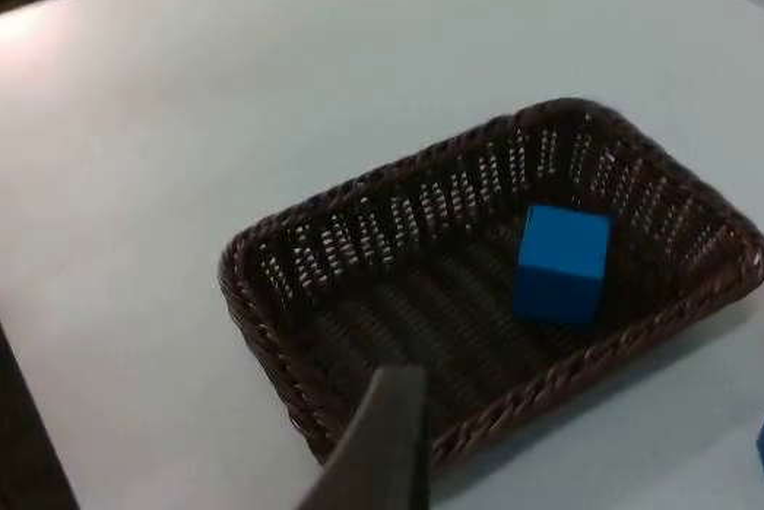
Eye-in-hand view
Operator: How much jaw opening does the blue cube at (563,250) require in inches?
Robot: 1.9 inches
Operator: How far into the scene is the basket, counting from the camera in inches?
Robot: 23.2 inches
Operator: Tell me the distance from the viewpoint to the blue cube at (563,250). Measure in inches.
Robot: 20.8 inches
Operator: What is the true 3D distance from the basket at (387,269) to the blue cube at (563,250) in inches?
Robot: 4.9 inches
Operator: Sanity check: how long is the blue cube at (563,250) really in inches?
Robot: 2.8 inches
